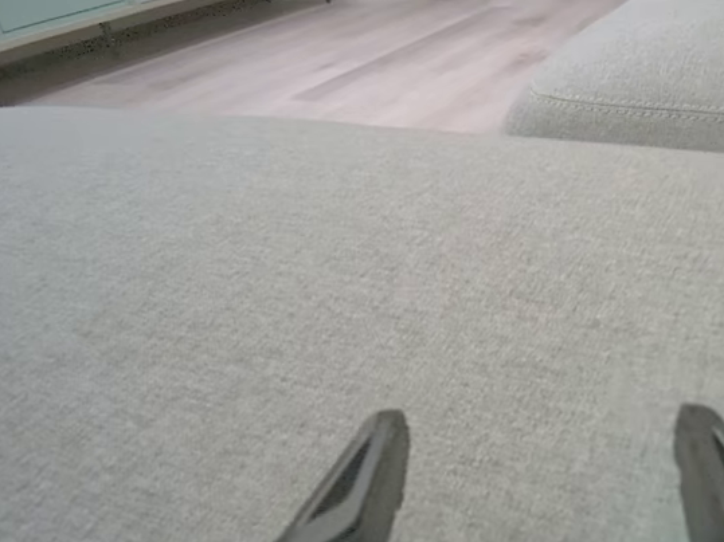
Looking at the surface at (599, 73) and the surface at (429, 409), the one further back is the surface at (599, 73).
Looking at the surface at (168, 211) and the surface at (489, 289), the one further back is the surface at (168, 211).
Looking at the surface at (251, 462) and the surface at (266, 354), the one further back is the surface at (266, 354).
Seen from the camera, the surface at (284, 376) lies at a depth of 162 millimetres.
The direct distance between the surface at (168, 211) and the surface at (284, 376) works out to 127 millimetres.
